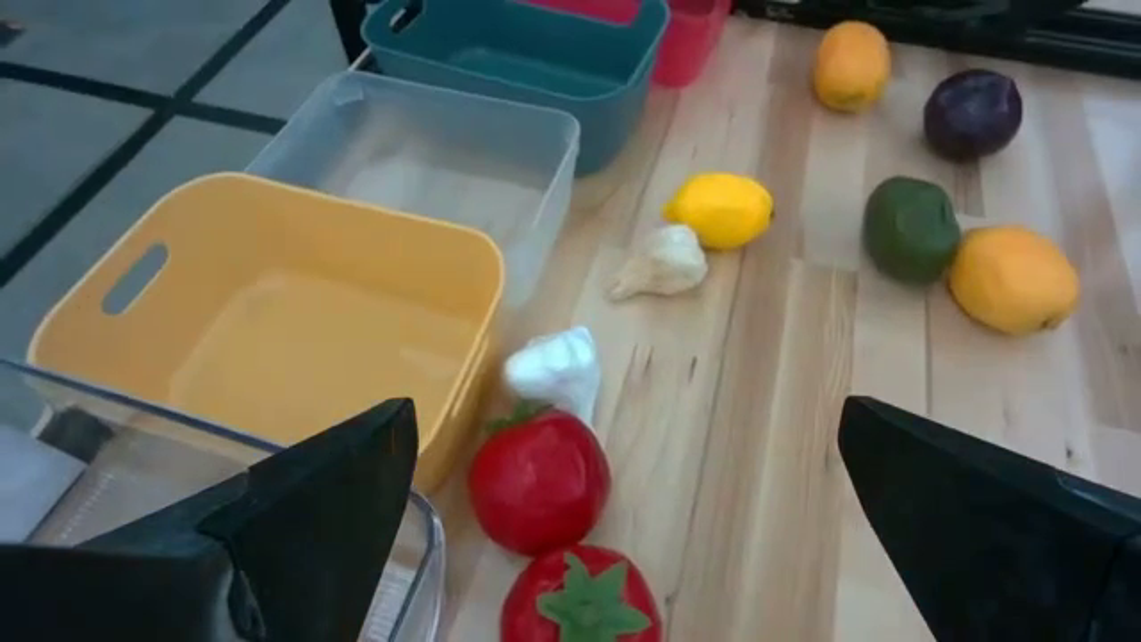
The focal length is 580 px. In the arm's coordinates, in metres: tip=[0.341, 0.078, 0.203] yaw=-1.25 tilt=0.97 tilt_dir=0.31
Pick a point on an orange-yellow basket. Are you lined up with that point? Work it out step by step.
Orange-yellow basket: pixel (268, 330)
Going straight down, the gripper lands at: (597, 590)
Gap right in the image ~ -0.203 m
Gap up in the image ~ 0.161 m
Image right, in the arm's axes = (cos(yaw), sin(yaw)) = (cos(-1.25), sin(-1.25)) = (0.315, -0.949)
Image up, in the arm's axes = (-sin(yaw), cos(yaw)) = (0.949, 0.315)
Move = gap right * image right + gap up * image up = -0.203 * (0.315, -0.949) + 0.161 * (0.949, 0.315) = (0.089, 0.243) m
Target = tip + move = (0.341, 0.078) + (0.089, 0.243) = (0.430, 0.321) m
Distance to move = sqrt(0.089**2 + 0.243**2) = 0.259 m
Lined up (within 0.02 m)? 0.259 >= 0.02, so no
